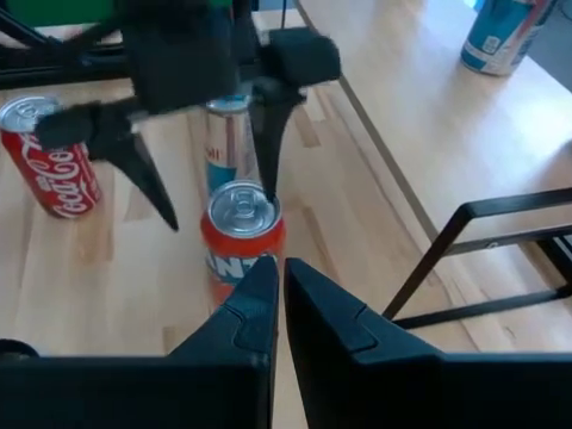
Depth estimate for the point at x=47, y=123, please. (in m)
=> Depth: 0.206 m.
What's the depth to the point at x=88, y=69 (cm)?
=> About 54.8 cm from the camera.
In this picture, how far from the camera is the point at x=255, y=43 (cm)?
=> Roughly 22.5 cm.
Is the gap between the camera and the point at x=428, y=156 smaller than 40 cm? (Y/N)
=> Y
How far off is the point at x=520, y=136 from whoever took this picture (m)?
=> Somewhere near 0.323 m.
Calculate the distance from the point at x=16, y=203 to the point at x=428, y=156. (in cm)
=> They're about 42.8 cm apart.
